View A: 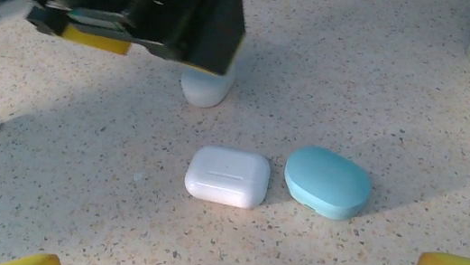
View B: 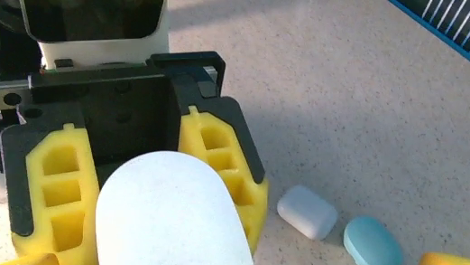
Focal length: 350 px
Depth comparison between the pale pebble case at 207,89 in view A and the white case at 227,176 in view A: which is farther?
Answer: the pale pebble case
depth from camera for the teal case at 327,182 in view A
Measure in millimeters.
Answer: 237 millimetres
